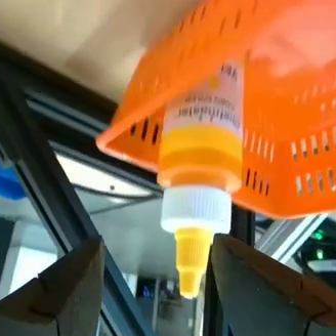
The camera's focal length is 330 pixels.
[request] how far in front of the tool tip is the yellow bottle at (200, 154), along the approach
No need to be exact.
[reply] 4cm
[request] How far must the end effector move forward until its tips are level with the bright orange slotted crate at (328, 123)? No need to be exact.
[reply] 12cm
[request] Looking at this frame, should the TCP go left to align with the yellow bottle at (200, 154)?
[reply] No
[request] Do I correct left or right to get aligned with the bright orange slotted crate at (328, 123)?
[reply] Right
